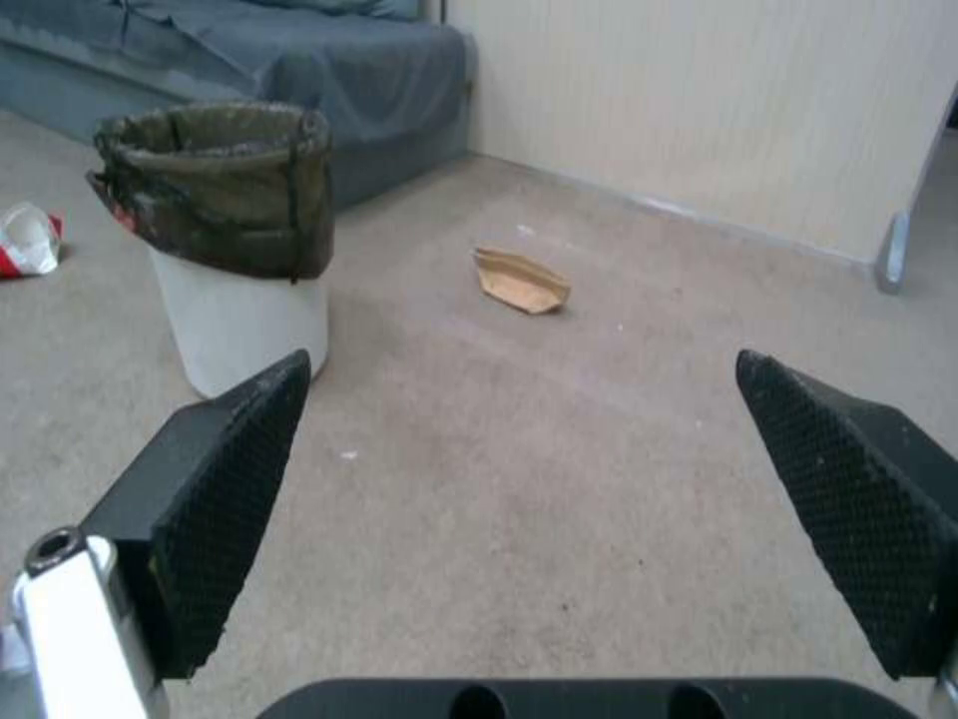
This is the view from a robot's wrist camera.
Estimate depth: the tan paper tray. Roughly is fine.
roughly 93 cm
How much length does the tan paper tray have? Roughly is fine.
roughly 19 cm
How far into the scene is the trash bin, counting from the camera? Roughly is fine.
roughly 53 cm
